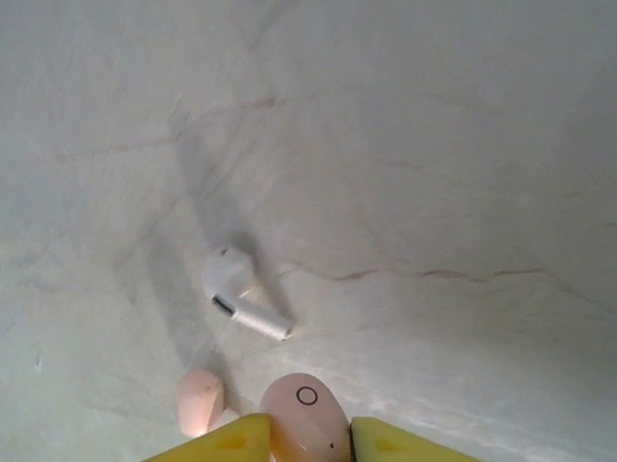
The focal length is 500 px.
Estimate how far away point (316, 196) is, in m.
0.137
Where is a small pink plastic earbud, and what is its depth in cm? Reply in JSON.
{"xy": [311, 424], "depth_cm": 9.2}
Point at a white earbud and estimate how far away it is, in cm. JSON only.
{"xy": [229, 266], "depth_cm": 14.3}
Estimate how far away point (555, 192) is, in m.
0.107
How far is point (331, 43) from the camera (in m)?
0.128
